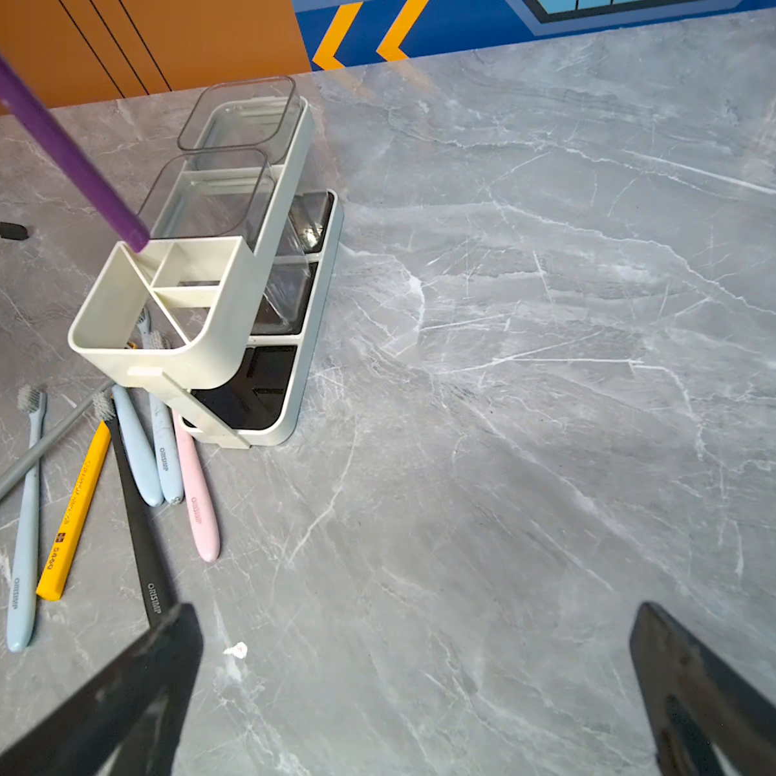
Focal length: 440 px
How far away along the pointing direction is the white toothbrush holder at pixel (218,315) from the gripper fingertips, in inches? 5.9
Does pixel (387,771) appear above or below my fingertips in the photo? Below
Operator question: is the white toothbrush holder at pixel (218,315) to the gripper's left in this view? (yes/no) Yes
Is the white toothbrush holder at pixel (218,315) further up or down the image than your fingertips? Up
